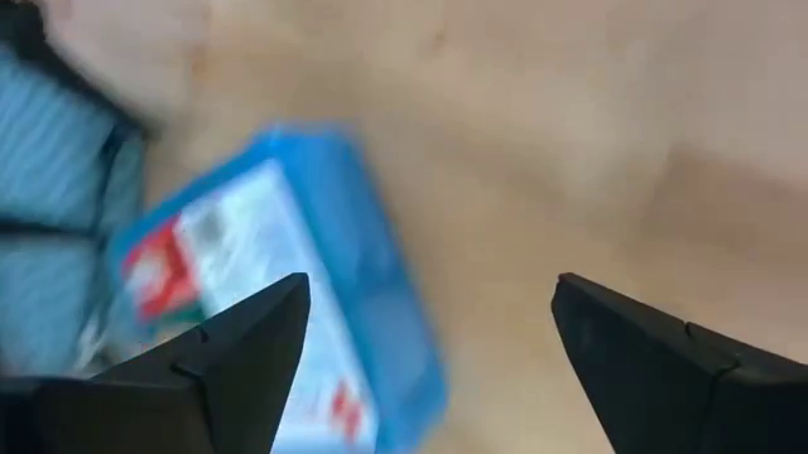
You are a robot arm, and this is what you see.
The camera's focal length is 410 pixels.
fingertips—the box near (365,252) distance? 56 mm.
